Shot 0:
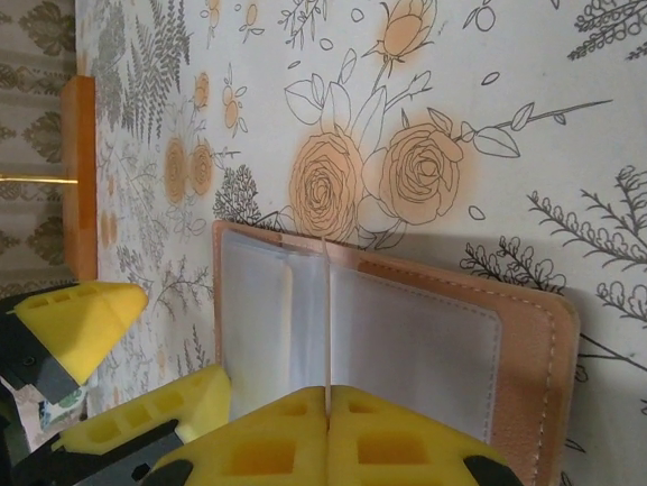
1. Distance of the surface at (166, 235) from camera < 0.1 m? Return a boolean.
false
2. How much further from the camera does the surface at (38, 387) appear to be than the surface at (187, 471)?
0.172 m
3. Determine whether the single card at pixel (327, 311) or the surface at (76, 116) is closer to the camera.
the single card at pixel (327, 311)
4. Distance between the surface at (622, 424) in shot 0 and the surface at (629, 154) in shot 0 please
0.049 m
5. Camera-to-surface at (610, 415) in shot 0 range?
0.080 m
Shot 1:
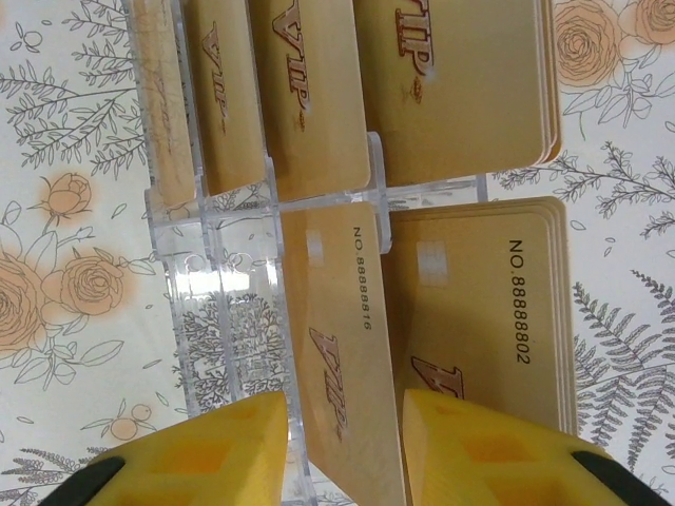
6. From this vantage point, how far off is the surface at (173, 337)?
0.184 m
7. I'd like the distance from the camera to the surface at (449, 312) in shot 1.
0.094 m
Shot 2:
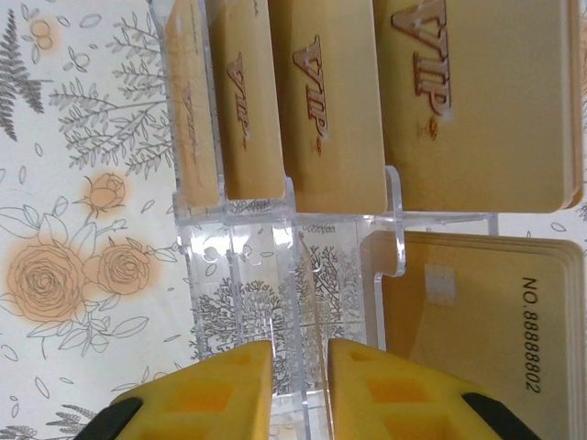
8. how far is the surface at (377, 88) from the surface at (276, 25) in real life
0.053 m
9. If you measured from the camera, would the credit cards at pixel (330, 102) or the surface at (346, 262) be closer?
the credit cards at pixel (330, 102)
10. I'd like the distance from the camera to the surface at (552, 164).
0.066 m
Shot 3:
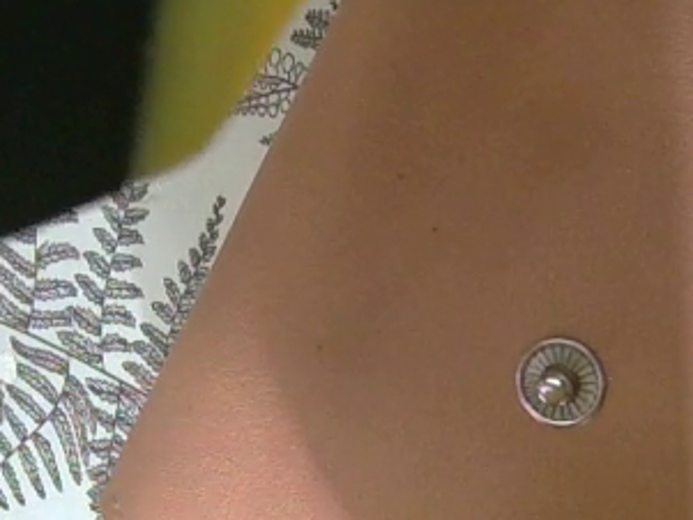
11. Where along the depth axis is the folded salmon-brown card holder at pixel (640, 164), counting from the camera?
0.082 m
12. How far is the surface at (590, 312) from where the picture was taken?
0.085 m
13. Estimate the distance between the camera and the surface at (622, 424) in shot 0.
0.079 m
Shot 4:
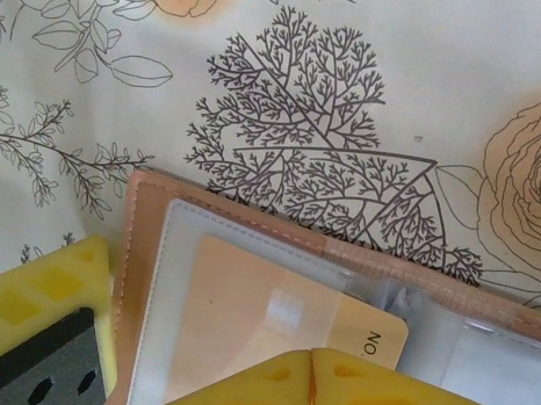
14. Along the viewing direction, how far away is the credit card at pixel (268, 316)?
0.117 m
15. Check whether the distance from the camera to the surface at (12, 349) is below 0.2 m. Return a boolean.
true
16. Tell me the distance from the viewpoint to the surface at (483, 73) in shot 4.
0.092 m
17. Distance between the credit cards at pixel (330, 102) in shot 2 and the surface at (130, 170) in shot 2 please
0.122 m
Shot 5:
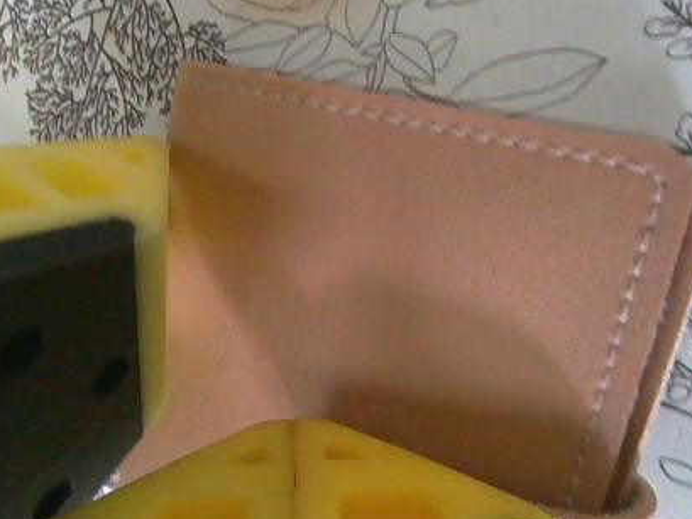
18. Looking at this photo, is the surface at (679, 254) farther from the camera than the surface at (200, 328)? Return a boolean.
false
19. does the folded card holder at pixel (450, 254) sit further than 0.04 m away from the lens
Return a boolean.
true
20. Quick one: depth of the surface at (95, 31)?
0.119 m
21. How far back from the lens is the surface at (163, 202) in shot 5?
0.083 m
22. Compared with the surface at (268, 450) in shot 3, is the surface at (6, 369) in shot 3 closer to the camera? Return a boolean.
false
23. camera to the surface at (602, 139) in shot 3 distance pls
0.084 m
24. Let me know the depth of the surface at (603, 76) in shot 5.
0.090 m
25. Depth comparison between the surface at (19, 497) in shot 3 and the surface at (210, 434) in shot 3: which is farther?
the surface at (19, 497) in shot 3
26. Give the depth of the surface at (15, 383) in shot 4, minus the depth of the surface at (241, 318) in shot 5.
-0.024 m
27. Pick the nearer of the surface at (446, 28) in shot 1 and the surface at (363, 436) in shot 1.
the surface at (446, 28) in shot 1
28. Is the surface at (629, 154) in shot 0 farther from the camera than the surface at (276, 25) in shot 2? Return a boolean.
false
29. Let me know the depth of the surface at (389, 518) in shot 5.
0.076 m
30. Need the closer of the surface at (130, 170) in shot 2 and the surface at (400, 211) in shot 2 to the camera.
the surface at (400, 211) in shot 2
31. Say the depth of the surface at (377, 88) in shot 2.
0.084 m
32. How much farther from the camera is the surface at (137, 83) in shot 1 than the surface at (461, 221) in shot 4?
0.075 m
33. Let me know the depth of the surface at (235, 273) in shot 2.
0.181 m
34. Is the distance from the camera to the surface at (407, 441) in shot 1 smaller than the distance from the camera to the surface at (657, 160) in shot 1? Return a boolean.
true
